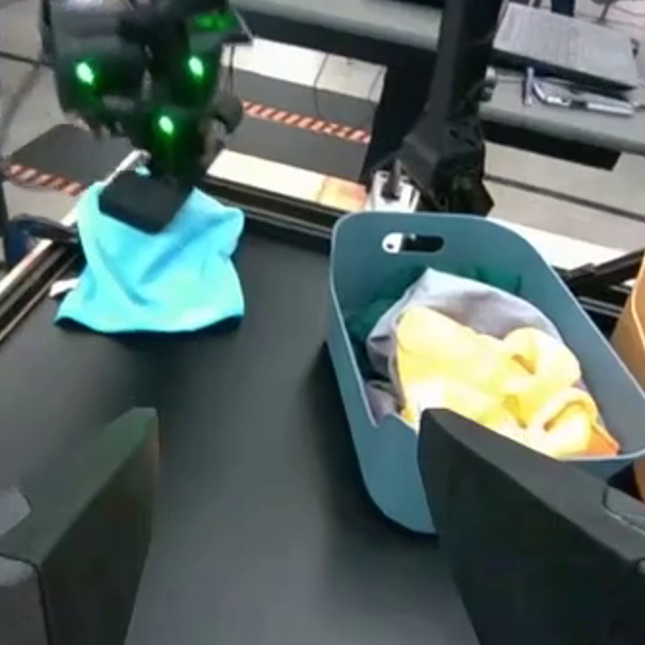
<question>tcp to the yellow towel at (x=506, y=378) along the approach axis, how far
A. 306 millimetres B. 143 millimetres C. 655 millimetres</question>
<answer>A.</answer>
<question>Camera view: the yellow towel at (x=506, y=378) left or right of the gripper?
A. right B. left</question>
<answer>A.</answer>
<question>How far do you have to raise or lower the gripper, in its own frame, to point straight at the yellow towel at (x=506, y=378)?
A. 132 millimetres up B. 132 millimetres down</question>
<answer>B.</answer>
